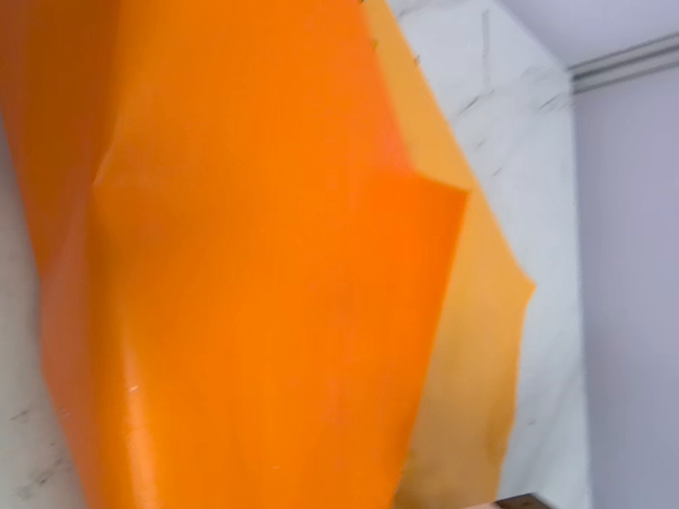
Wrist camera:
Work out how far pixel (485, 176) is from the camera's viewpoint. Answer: 47.0 centimetres
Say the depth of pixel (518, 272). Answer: 51.4 centimetres
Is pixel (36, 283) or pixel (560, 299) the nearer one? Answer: Pixel (36, 283)
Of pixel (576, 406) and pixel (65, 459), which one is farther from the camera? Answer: Pixel (576, 406)
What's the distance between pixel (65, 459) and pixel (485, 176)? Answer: 40.1 centimetres
